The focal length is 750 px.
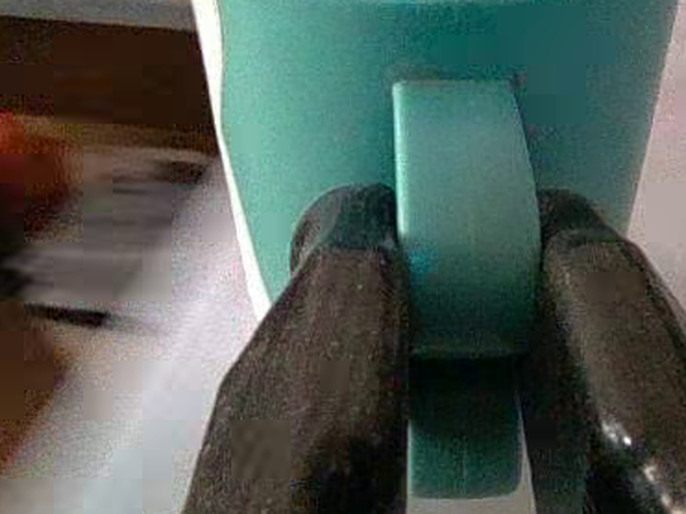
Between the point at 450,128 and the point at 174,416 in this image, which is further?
the point at 174,416

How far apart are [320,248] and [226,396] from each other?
17 millimetres

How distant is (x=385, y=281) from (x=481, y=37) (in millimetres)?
34

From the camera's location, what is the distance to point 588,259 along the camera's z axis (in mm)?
70

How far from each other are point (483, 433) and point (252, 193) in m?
0.057

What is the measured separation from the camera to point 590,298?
0.066 metres

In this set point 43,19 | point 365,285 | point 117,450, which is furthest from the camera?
point 43,19

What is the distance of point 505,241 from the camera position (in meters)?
0.074

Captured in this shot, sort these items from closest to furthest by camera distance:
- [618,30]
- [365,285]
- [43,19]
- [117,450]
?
[365,285] → [618,30] → [117,450] → [43,19]

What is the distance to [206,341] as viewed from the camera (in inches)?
6.88

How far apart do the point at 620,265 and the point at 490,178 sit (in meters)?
0.016

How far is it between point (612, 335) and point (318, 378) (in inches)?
0.99

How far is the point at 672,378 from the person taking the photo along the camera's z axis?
0.198ft

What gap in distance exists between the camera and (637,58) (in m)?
0.100

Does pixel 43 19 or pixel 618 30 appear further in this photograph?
pixel 43 19

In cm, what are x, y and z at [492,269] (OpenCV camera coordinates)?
(1.5, 0.1, 7.4)

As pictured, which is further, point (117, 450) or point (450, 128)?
point (117, 450)

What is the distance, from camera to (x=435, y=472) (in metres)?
0.086

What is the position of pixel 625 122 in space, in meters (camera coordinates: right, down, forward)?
(0.042, -0.020, 0.108)

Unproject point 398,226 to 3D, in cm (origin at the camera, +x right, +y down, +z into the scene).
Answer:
(0.6, -0.3, 7.8)

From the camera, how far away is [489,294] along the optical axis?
7.4 cm

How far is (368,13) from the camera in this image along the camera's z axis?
8.5 centimetres
